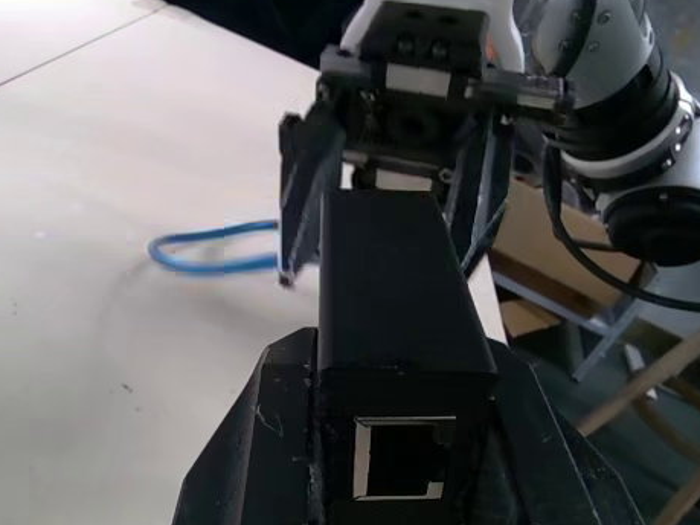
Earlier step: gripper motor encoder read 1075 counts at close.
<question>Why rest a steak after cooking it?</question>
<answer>Resting lets the juices settle so less runs out when you slice it.</answer>
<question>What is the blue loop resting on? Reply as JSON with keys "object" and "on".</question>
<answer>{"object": "blue loop", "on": "white table"}</answer>
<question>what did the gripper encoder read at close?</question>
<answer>It read 1075 counts.</answer>
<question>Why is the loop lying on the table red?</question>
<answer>It isn't red, the loop on the table is blue.</answer>
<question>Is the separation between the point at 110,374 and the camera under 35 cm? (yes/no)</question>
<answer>yes</answer>
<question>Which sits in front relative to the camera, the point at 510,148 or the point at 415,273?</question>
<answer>the point at 415,273</answer>
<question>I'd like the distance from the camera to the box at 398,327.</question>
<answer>7.2 cm</answer>
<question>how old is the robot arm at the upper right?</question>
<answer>Can't tell from the photo.</answer>
